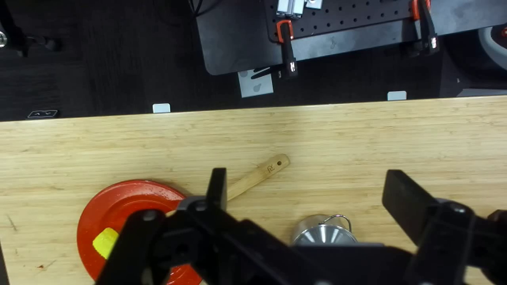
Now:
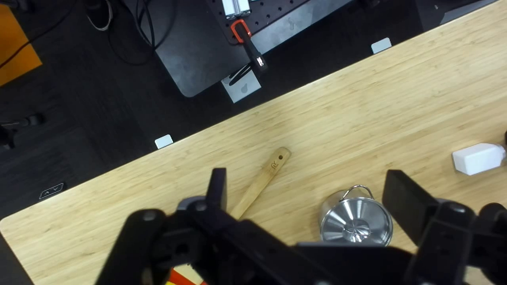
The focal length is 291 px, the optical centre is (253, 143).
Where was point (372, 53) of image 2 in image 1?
[389, 99]
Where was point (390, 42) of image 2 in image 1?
[406, 96]
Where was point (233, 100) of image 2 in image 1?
[242, 95]
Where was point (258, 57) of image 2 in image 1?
[292, 62]
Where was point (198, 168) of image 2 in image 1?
[196, 145]
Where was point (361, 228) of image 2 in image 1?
hidden
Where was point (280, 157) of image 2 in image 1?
[279, 163]
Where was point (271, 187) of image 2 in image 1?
[258, 188]
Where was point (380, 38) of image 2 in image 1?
[398, 89]
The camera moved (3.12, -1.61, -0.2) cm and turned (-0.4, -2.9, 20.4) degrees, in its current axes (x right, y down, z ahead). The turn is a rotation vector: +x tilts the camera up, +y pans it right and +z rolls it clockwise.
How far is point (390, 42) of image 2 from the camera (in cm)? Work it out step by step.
In image 1: (406, 96)
Lens distortion: small
With the camera's turn undone = (406, 96) rotated by (0.4, 2.9, -20.4) degrees = (398, 38)
Parallax in x = 398 - 390 = 8 px, too small to triangulate
Estimated depth ~ 127.9 cm
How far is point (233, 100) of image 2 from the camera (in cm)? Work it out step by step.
In image 1: (242, 95)
Lens distortion: small
With the camera's turn undone = (242, 95) rotated by (0.4, 2.9, -20.4) degrees = (240, 97)
Parallax in x = 240 - 233 = 7 px, too small to triangulate
Estimated depth ~ 134.1 cm
